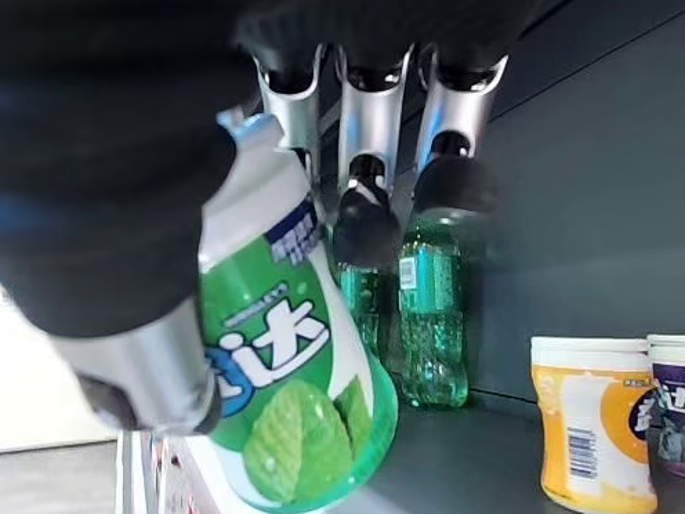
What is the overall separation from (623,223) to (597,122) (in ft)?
0.33

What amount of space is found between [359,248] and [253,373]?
0.05m

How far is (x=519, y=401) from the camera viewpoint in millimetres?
461

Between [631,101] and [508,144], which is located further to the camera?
[508,144]

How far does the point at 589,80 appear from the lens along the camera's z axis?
421mm

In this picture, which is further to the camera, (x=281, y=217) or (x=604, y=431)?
(x=604, y=431)

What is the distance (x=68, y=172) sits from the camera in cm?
5.1

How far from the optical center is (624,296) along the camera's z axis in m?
0.38

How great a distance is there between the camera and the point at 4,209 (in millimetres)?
51

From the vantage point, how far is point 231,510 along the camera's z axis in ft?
0.76

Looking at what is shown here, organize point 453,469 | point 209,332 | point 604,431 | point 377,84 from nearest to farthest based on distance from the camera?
1. point 209,332
2. point 377,84
3. point 604,431
4. point 453,469

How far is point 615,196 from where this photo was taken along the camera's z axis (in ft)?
1.28

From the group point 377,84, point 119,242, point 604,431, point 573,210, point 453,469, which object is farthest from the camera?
point 573,210

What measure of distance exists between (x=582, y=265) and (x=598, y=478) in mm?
227

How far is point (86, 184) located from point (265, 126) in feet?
0.16

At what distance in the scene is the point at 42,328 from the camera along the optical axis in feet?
0.21

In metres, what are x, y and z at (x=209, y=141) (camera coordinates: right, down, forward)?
(-0.020, -0.017, 0.064)

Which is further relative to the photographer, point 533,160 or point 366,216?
point 533,160

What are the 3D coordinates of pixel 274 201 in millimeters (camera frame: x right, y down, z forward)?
(-15, -12, 94)

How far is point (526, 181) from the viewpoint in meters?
0.48

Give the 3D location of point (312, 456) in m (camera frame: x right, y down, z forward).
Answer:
(-0.007, 0.049, 0.105)

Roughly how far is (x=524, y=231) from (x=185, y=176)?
0.47 metres
